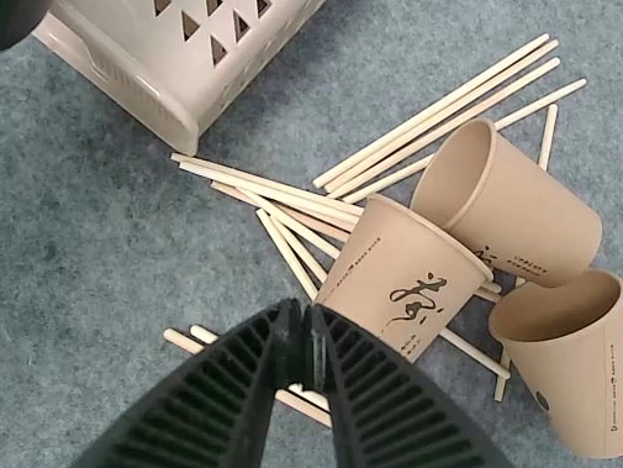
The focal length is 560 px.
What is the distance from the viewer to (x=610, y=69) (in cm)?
38.2

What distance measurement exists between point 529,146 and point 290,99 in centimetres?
15.9

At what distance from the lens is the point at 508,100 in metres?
0.36

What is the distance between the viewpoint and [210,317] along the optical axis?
301 mm

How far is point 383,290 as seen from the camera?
0.797 ft

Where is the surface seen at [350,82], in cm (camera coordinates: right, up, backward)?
(2.4, 9.2, -33.7)

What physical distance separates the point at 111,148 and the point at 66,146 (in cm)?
2.2

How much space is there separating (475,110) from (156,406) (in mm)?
307

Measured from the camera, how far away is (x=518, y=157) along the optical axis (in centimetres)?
27.2

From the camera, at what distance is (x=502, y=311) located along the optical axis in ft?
1.07

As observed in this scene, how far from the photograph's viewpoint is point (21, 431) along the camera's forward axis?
276 mm

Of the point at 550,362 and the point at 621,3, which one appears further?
the point at 621,3

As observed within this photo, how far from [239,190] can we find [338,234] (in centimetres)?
6.0

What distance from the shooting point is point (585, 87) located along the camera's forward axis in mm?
376

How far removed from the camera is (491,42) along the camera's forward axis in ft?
1.19

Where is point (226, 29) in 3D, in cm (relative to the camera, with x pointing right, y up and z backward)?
(-3.7, 8.9, -24.5)

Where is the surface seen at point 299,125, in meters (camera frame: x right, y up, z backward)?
(-0.007, 0.063, -0.325)

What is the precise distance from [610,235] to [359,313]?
0.710 feet

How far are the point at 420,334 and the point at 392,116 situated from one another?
147 mm
